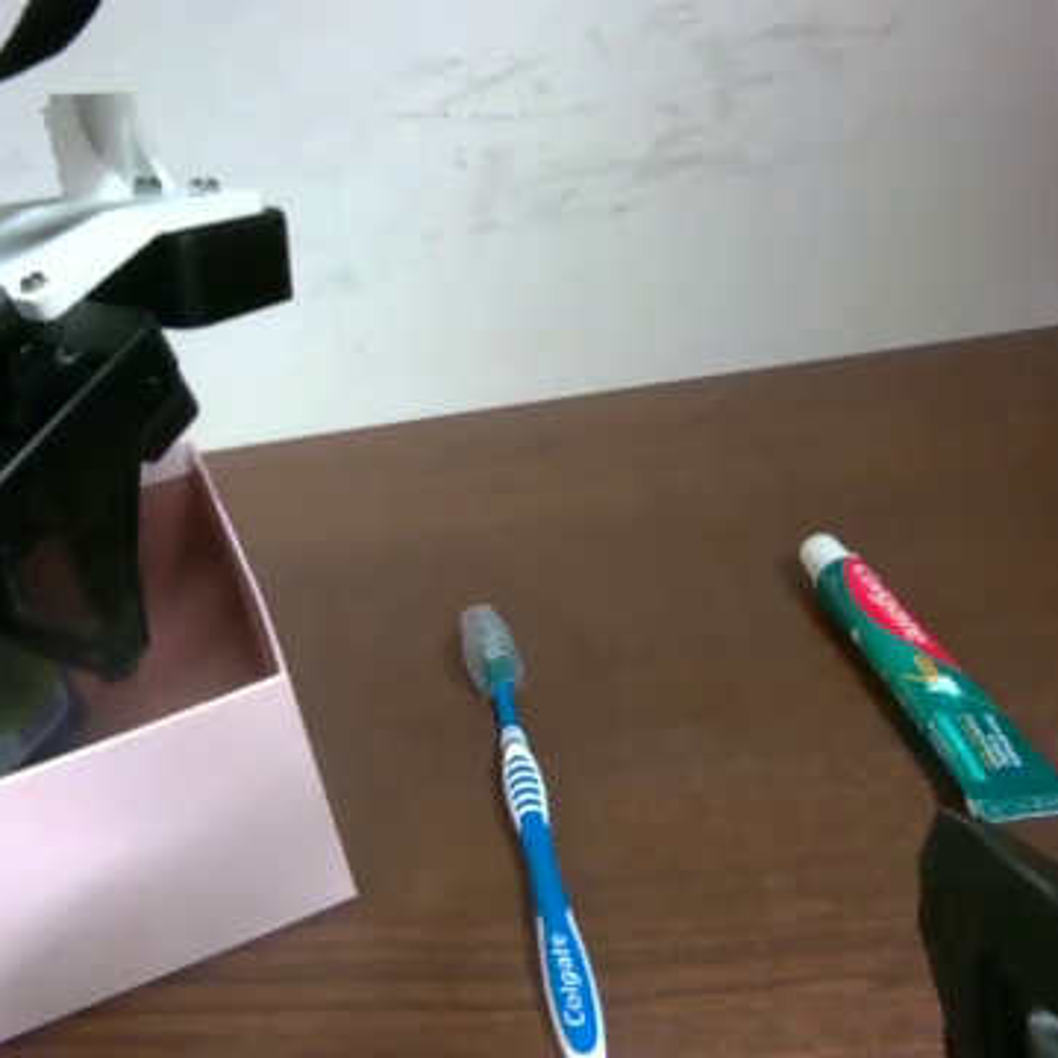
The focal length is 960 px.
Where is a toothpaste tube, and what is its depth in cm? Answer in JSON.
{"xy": [1012, 783], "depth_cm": 28.2}
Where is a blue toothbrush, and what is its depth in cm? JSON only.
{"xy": [495, 665], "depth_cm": 36.5}
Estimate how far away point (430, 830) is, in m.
0.321
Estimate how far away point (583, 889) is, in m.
0.290
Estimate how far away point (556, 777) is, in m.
0.332
